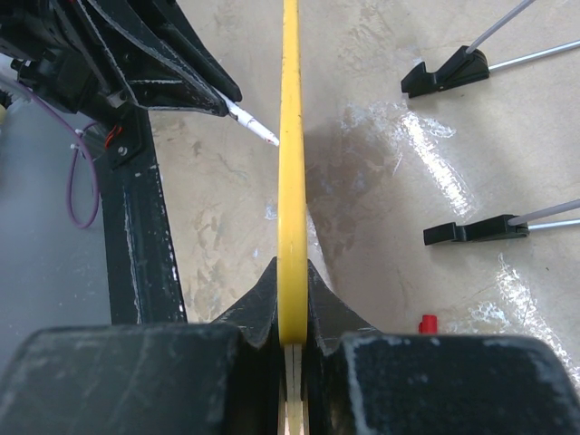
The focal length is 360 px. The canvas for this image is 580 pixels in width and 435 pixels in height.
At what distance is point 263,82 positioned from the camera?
447 mm

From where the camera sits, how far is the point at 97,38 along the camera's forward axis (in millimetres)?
239

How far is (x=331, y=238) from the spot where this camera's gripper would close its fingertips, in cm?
20.0

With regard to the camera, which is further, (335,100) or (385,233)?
(335,100)

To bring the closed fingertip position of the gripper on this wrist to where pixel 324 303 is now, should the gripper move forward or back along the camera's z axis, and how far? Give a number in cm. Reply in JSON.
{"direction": "back", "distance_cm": 5.1}

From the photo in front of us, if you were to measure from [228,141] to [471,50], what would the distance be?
11.03 inches

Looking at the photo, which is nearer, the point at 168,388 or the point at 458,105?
the point at 168,388

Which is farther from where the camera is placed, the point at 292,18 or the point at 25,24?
the point at 25,24

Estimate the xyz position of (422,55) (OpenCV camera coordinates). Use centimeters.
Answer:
(12.6, -16.8, 35.5)

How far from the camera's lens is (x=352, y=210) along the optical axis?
0.34 meters

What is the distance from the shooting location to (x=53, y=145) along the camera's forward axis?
0.64 metres

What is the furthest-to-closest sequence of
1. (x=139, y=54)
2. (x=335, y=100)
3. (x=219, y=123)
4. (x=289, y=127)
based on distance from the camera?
(x=219, y=123)
(x=335, y=100)
(x=139, y=54)
(x=289, y=127)

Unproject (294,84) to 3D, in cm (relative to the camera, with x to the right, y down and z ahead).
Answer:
(-0.1, -3.6, 9.3)

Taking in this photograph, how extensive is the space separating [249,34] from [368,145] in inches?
10.29

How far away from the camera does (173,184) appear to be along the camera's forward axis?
47.3cm

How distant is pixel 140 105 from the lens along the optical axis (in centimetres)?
28.0

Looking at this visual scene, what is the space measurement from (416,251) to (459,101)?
0.14 metres

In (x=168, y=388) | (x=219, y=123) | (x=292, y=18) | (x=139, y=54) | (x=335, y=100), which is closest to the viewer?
(x=168, y=388)

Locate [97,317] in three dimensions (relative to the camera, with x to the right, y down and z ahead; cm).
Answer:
(-26.1, 12.3, 46.1)

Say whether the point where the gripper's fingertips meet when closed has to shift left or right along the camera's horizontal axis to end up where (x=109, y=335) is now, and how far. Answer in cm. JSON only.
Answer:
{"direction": "left", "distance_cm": 1.7}

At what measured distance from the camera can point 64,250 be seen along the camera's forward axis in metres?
0.54

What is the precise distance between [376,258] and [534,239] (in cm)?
12.2

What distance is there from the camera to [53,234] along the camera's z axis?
0.56 m

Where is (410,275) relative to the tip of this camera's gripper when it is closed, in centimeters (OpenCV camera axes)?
(9.8, 2.7, 15.3)

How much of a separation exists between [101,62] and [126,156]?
0.945 feet

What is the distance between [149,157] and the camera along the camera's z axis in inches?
20.02

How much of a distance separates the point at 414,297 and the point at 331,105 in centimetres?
22.1
